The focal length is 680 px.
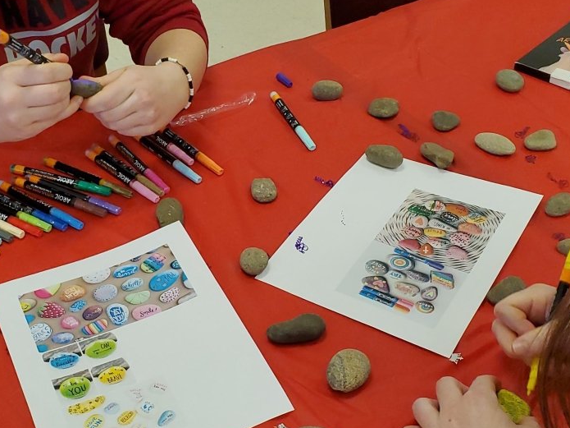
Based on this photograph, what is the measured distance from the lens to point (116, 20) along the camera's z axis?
3.89 ft

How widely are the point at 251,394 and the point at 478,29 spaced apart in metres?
0.87

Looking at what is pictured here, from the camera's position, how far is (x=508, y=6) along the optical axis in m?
1.33

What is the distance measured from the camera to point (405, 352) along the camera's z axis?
756 millimetres

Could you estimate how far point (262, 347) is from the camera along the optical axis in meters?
0.76

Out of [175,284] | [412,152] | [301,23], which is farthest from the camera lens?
[301,23]

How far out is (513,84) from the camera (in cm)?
112

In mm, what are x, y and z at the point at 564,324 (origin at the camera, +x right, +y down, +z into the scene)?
(237, 94, 584)

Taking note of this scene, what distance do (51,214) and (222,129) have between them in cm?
30

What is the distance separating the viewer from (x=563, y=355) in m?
0.59

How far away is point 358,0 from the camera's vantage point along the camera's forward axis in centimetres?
141

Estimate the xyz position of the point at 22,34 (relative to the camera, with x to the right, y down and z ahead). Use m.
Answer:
(-0.42, -0.28, 1.07)

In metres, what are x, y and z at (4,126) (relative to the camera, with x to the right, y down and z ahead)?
(-0.36, -0.11, 0.86)

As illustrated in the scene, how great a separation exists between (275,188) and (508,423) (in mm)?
439

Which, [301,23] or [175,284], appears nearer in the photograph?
[175,284]

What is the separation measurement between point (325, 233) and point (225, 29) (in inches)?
73.5

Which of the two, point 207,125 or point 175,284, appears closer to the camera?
point 175,284

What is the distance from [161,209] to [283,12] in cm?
195

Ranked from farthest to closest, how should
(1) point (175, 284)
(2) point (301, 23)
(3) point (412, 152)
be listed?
(2) point (301, 23)
(3) point (412, 152)
(1) point (175, 284)

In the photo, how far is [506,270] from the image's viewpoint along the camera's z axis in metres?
0.85

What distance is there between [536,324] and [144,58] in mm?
790

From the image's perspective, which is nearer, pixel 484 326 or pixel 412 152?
pixel 484 326

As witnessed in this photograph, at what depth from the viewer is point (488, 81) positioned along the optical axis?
1.15 meters
